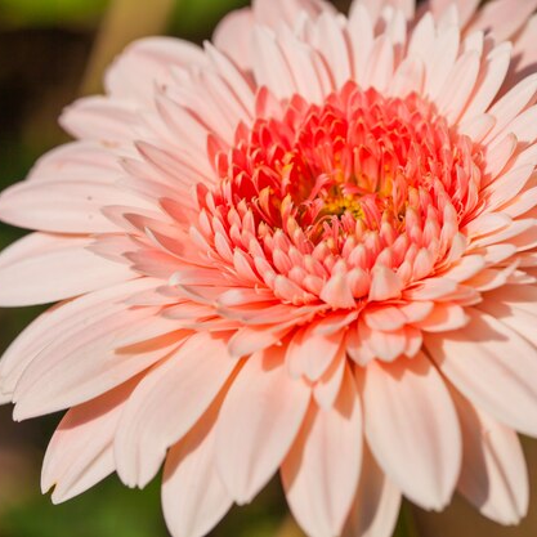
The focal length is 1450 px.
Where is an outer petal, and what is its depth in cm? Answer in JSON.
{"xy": [85, 370], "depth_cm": 19.3}
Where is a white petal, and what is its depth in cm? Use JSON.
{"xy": [47, 272], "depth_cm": 21.1}
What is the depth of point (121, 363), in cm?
19.4
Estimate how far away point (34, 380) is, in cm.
19.5
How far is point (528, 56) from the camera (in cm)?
21.7
